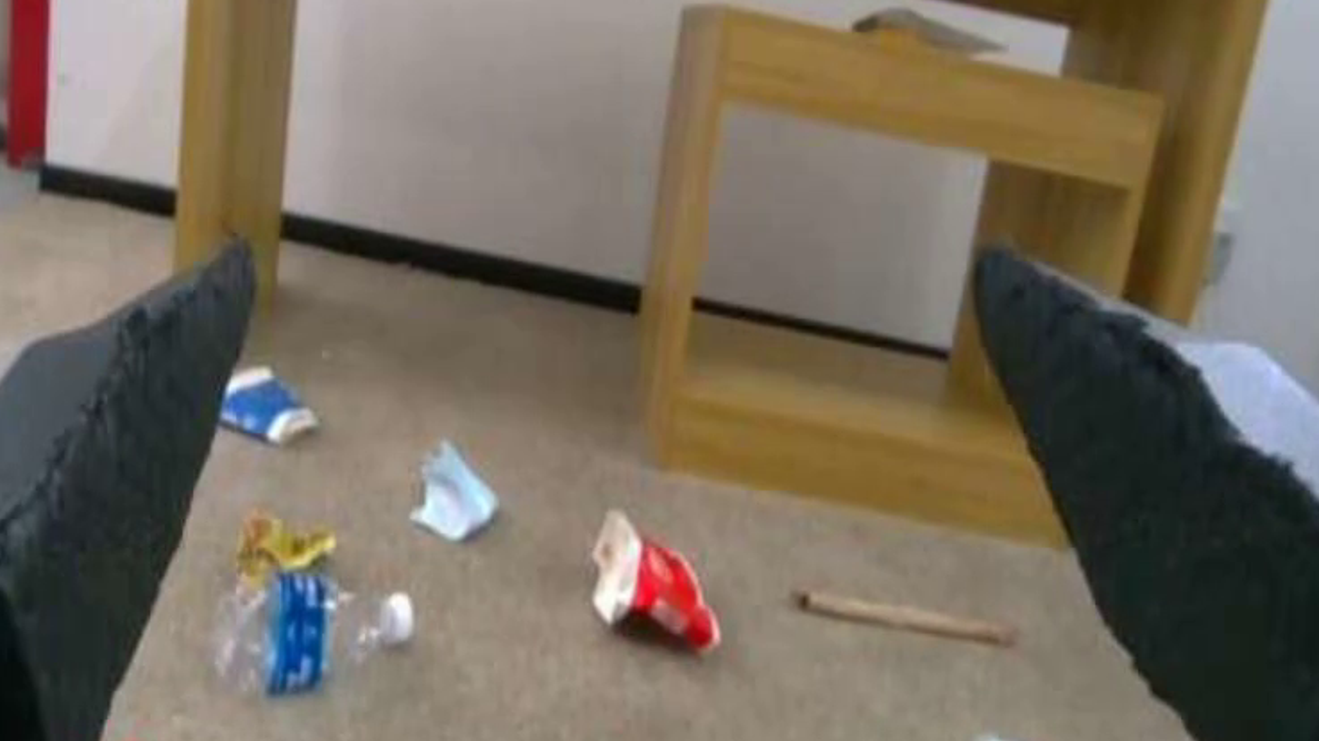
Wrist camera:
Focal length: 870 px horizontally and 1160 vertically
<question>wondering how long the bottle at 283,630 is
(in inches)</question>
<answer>6.7 inches.</answer>
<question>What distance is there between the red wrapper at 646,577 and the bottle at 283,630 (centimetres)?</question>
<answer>33.9 centimetres.</answer>
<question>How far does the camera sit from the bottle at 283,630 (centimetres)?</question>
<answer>70.5 centimetres.</answer>
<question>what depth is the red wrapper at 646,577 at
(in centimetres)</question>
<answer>83.4 centimetres.</answer>
